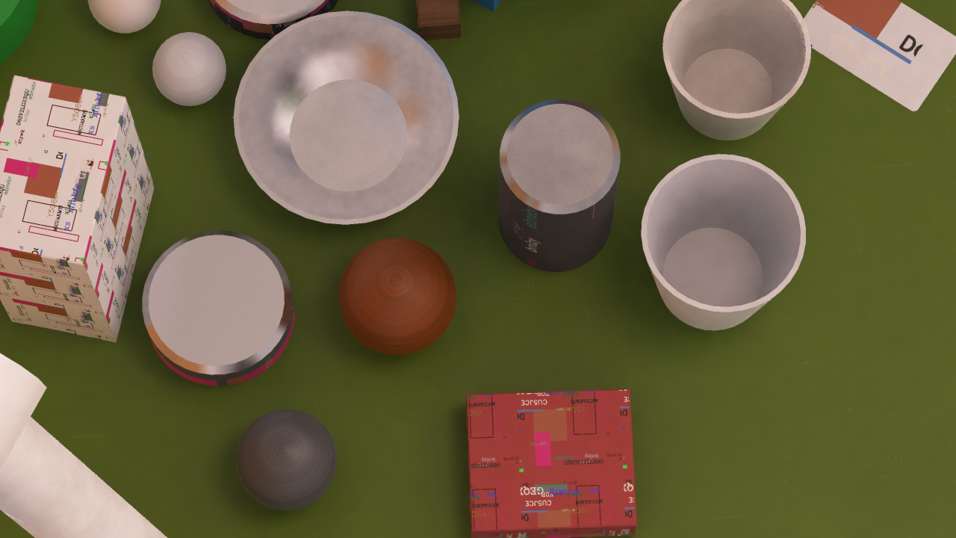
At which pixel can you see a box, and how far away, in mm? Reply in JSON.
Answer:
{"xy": [551, 464], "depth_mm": 1802}

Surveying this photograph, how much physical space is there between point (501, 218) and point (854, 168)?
0.214 meters

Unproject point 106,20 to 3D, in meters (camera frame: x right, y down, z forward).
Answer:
(-0.216, -0.144, 1.874)

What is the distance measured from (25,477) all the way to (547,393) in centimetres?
44.5

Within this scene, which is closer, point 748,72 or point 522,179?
point 522,179

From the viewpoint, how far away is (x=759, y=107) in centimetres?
188.6

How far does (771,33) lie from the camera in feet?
6.107

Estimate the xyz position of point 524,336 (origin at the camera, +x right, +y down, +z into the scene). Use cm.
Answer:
(2.7, 3.9, 185.2)

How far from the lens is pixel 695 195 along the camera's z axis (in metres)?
1.823

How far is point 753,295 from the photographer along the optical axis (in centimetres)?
185.4

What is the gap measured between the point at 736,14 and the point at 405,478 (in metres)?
0.328

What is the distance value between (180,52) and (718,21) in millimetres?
311

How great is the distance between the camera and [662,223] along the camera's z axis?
1819 millimetres

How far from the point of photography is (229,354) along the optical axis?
1812mm

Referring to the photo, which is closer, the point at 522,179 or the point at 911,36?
the point at 522,179

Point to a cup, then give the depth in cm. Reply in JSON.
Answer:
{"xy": [735, 62], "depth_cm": 189.4}

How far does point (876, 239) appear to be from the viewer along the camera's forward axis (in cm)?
186.8

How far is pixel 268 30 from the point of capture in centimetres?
188.1
